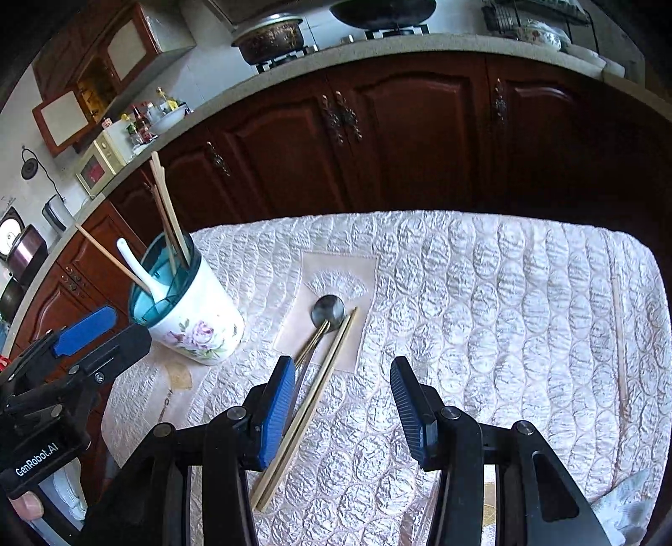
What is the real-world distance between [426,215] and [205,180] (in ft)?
2.74

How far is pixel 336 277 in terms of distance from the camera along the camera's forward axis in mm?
307

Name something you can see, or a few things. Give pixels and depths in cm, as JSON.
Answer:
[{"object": "holder", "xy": [189, 311], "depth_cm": 23.4}, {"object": "cabinets", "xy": [420, 139], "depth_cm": 57.1}, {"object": "white spoon", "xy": [139, 269], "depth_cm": 25.6}, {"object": "chopsticks", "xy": [311, 399], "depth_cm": 24.2}]

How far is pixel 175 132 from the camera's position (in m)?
0.59

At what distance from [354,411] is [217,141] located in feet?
2.74

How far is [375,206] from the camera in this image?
2.566 feet

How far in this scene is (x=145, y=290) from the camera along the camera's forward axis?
266 mm

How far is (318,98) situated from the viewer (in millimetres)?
522

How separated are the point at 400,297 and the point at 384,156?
541 millimetres

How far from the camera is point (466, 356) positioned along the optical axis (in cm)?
22.1

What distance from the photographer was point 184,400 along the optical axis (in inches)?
11.03

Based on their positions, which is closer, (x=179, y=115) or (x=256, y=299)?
(x=256, y=299)

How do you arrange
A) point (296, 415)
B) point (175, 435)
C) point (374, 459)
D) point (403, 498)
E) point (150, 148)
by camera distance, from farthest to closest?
point (150, 148), point (296, 415), point (374, 459), point (403, 498), point (175, 435)

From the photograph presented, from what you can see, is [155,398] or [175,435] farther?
[155,398]

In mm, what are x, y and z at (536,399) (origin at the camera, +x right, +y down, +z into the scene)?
(180, 91, 171)

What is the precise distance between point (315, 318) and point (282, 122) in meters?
0.61

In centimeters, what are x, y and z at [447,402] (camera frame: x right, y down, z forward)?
(9.6, 9.2, 20.2)

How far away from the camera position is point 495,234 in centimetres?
23.4
